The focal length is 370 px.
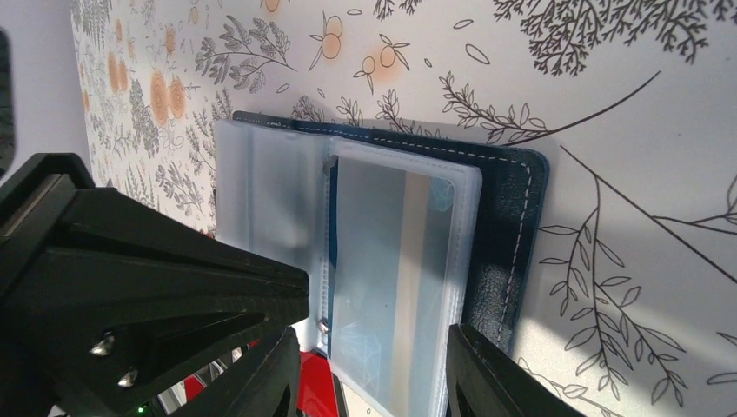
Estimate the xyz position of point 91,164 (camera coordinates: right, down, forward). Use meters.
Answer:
(-0.423, -0.072, 0.561)

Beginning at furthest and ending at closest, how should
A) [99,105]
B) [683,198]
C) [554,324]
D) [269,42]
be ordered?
[99,105] > [269,42] > [554,324] > [683,198]

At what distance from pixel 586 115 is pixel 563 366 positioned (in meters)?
0.063

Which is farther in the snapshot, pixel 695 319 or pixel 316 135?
pixel 316 135

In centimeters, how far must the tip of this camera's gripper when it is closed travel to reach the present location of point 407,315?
2.8

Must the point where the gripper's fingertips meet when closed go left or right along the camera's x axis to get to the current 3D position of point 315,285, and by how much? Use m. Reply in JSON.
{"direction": "left", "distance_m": 0.025}

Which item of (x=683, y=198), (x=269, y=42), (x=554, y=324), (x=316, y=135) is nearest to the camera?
(x=683, y=198)

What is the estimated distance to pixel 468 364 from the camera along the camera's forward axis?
81 mm

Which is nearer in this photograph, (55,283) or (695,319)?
(695,319)

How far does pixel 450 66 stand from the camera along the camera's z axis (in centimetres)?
10.6

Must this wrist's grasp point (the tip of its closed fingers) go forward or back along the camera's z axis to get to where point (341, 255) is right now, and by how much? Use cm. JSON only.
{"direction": "forward", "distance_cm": 4.8}

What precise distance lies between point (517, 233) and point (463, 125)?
0.110 ft

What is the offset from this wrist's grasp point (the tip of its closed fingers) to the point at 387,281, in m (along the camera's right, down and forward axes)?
(0.004, -0.010, 0.031)

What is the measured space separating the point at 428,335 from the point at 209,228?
194 mm

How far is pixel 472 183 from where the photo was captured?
3.78 inches

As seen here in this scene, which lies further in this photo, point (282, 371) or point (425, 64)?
point (425, 64)

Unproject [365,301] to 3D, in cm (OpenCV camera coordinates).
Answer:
(-0.2, 3.3, 13.6)

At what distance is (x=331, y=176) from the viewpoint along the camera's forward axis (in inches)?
5.63

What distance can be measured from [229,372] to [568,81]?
94 millimetres

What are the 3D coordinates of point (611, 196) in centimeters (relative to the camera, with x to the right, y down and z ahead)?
(5.4, -0.3, 8.2)

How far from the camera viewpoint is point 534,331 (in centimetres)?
10.0

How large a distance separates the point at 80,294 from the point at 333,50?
0.112m

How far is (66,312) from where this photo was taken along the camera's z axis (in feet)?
0.317

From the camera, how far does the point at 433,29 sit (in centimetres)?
10.8

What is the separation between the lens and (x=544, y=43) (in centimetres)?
8.7

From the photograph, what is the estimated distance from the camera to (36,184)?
0.132 m

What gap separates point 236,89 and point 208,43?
1.68 inches
